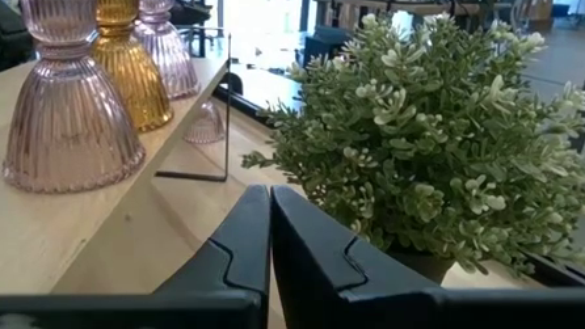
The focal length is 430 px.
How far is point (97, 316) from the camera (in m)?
0.034
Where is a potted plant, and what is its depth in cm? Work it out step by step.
Pixel: (424, 150)
Edge pixels: (326, 60), (581, 216)
Size in the image = sqrt((581 - 326)^2 + (216 - 60)^2) = 299 px
Real size: about 15.6 cm
Depth = focal length * real size / size in the image = 430 * 15.6 / 299 = 22.4 cm
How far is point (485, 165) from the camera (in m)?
0.213
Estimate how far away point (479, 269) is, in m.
0.219
